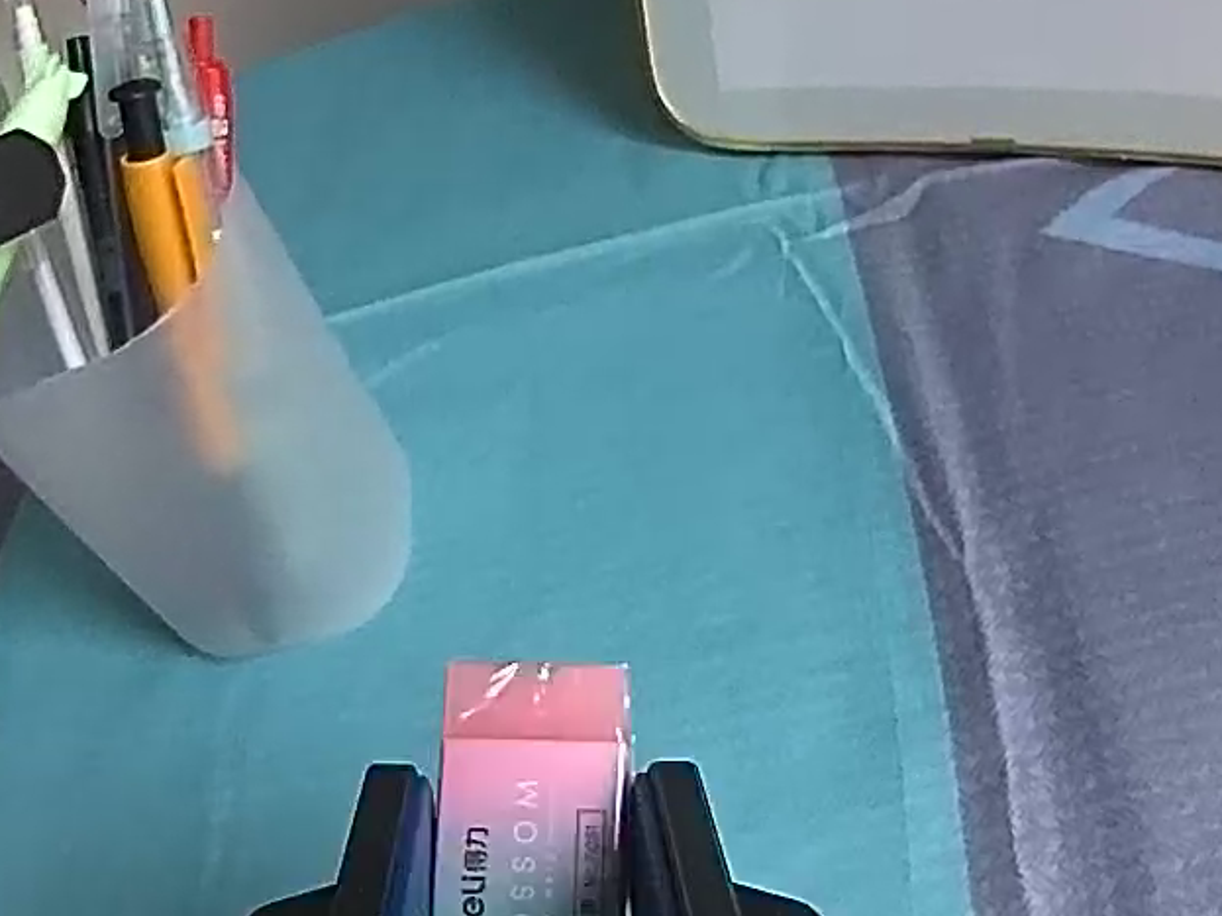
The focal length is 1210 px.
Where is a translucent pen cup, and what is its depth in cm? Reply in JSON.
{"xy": [226, 461], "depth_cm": 22.9}
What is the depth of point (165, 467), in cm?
22.4
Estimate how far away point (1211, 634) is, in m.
0.197
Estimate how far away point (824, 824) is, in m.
0.204
